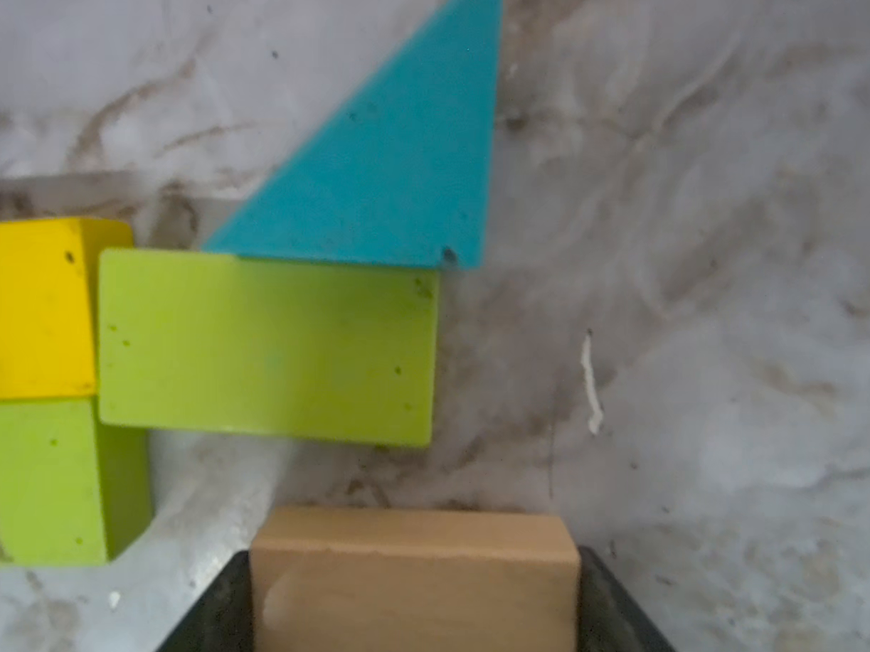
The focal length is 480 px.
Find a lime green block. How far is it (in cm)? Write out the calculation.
Location: (240, 345)
Endpoints: (100, 334), (433, 358)
Span in pixels = √((433 - 100)² + (358 - 334)²) = 334 px
Real span ≈ 5.9 cm
Depth = focal length × real span / span in pixels = 480 × 5.9 / 334 = 8.5 cm
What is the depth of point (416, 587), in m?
0.084
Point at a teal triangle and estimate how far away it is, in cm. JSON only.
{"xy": [378, 194], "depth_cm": 6.7}
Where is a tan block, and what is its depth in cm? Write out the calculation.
Location: (411, 609)
Endpoints: (254, 603), (576, 617)
Span in pixels = √((576 - 254)² + (617 - 603)²) = 322 px
Real span ≈ 5.7 cm
Depth = focal length × real span / span in pixels = 480 × 5.7 / 322 = 8.5 cm
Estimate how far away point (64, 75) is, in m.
0.096
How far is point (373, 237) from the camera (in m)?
0.067
